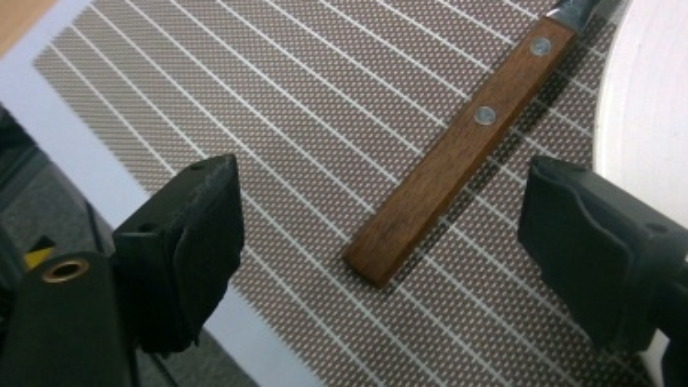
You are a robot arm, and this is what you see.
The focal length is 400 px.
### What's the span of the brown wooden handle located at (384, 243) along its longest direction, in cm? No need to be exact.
My estimate is 10 cm.

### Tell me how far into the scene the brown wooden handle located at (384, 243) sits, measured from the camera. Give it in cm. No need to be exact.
12 cm, roughly.

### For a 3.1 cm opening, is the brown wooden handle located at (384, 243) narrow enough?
yes

